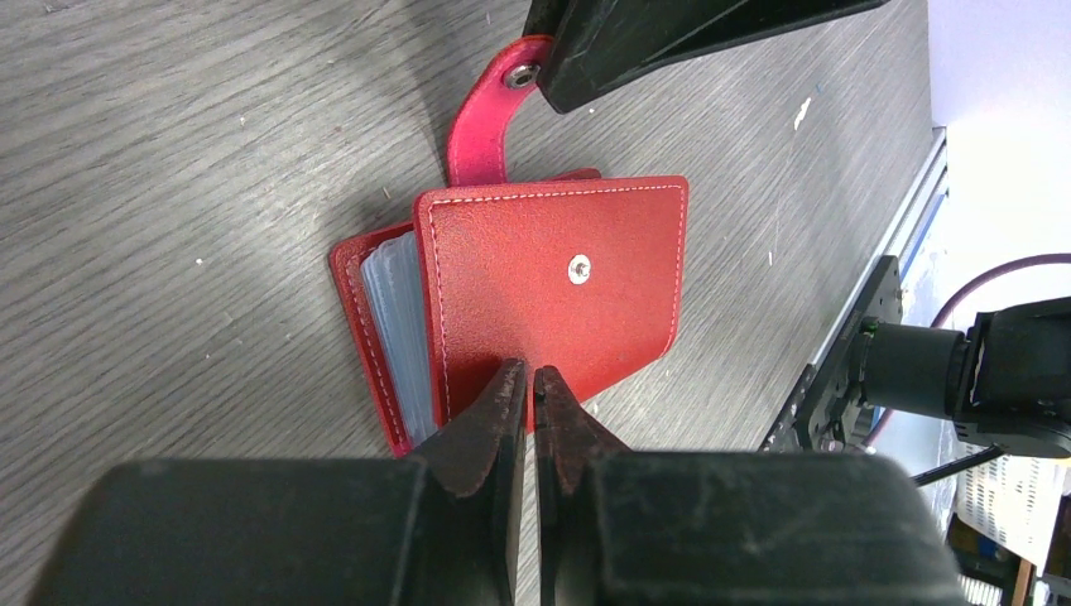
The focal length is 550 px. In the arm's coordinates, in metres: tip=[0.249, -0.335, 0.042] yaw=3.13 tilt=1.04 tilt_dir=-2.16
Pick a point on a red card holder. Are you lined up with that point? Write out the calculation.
Red card holder: pixel (526, 303)
Going straight down, the gripper lands at: (465, 359)
Offset right in the image ≈ 0.000 m
Offset up in the image ≈ 0.018 m
Image right, in the arm's axes = (cos(yaw), sin(yaw)) = (cos(3.13), sin(3.13)) = (-1.000, 0.012)
Image up, in the arm's axes = (-sin(yaw), cos(yaw)) = (-0.012, -1.000)
Move = offset right * image right + offset up * image up = 0.000 * (-1.000, 0.012) + 0.018 * (-0.012, -1.000) = (0.000, -0.018) m
Target = tip + move = (0.249, -0.335) + (0.000, -0.018) = (0.249, -0.353) m
Length of the move = sqrt(0.000^2 + (-0.018)^2) = 0.018 m
Lined up (within 0.02 m)? 0.018 < 0.02, so yes
